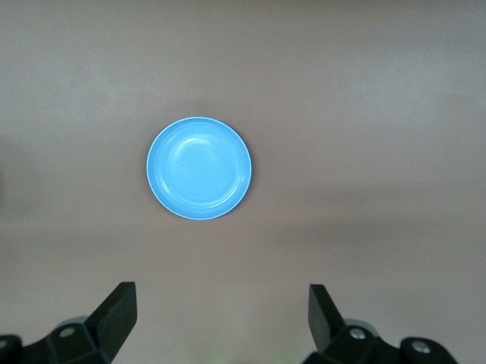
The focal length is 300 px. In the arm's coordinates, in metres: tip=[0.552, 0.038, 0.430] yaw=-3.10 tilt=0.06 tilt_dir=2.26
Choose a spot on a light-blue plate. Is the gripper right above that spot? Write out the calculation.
Light-blue plate: pixel (198, 159)
Going straight down, the gripper lands at: (229, 179)
Error right in the image ≈ -0.060 m
Error up in the image ≈ 0.040 m
Image right, in the arm's axes = (cos(yaw), sin(yaw)) = (cos(-3.10), sin(-3.10)) = (-0.999, -0.042)
Image up, in the arm's axes = (-sin(yaw), cos(yaw)) = (0.042, -0.999)
Move = error right * image right + error up * image up = -0.060 * (-0.999, -0.042) + 0.040 * (0.042, -0.999) = (0.062, -0.037) m
Goal = tip + move = (0.552, 0.038) + (0.062, -0.037) = (0.614, 0.001) m
Distance to move = sqrt(0.062^2 + (-0.037)^2) = 0.072 m
Lined up (within 0.02 m)? 0.072 >= 0.02, so no
